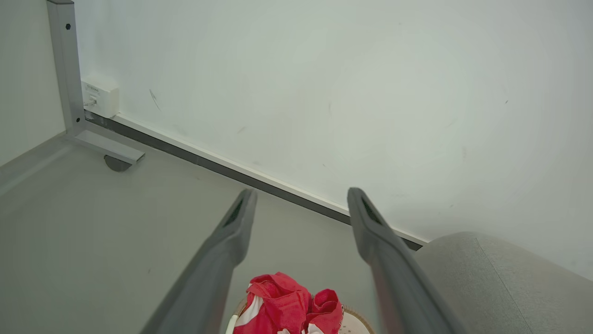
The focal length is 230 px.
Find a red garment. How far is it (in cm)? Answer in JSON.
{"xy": [283, 311], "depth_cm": 38.6}
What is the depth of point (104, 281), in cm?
44.5
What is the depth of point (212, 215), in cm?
67.3
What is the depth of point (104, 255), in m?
0.48
